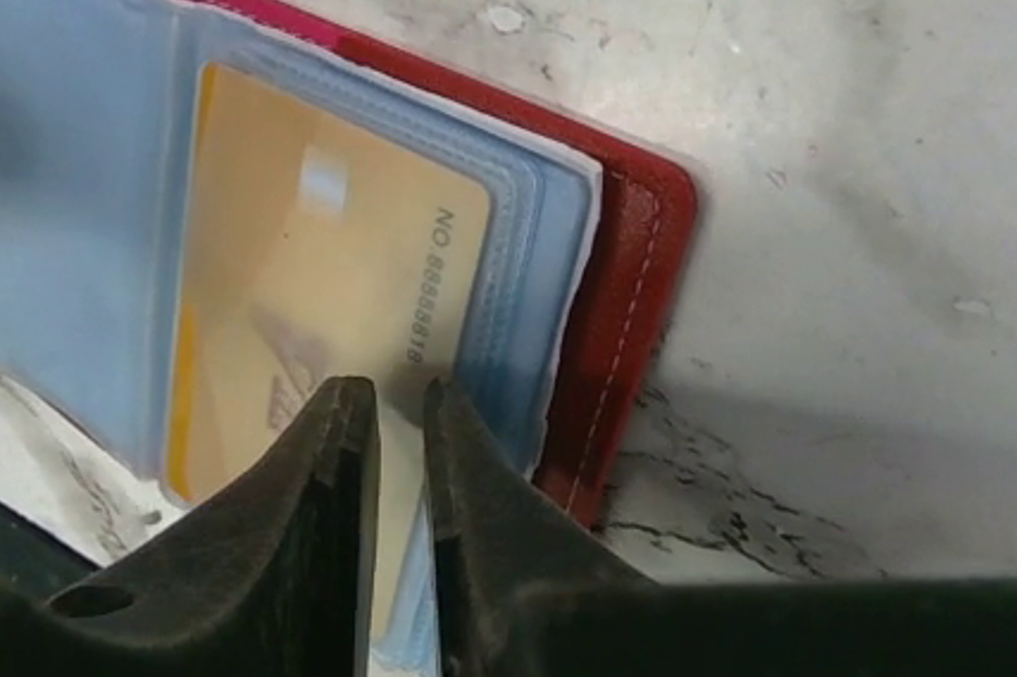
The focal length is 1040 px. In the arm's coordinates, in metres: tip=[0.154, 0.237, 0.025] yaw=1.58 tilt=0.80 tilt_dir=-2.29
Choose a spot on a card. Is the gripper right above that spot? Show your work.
Card: pixel (337, 225)
Spot straight below the gripper: (466, 364)
Error right in the picture ≈ -0.017 m
Error up in the picture ≈ 0.022 m
Picture right, in the arm's axes = (cos(yaw), sin(yaw)) = (cos(1.58), sin(1.58)) = (-0.009, 1.000)
Picture up, in the arm's axes = (-sin(yaw), cos(yaw)) = (-1.000, -0.009)
Move = error right · picture right + error up · picture up = -0.017 · (-0.009, 1.000) + 0.022 · (-1.000, -0.009) = (-0.022, -0.017) m
Goal = tip + move = (0.154, 0.237) + (-0.022, -0.017) = (0.132, 0.220) m
Distance to move = √((-0.022)² + (-0.017)²) = 0.028 m
Lined up (within 0.02 m)? 0.028 ≥ 0.02, so no
